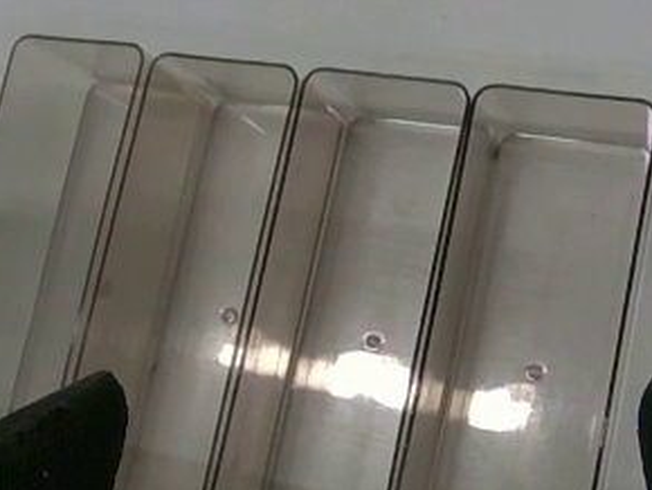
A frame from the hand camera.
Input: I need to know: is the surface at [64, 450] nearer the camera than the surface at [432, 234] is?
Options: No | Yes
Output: Yes
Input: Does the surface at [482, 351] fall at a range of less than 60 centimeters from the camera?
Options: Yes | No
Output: Yes
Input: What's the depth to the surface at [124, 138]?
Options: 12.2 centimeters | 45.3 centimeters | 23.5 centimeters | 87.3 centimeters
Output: 45.3 centimeters
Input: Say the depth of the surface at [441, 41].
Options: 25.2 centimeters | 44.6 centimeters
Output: 44.6 centimeters
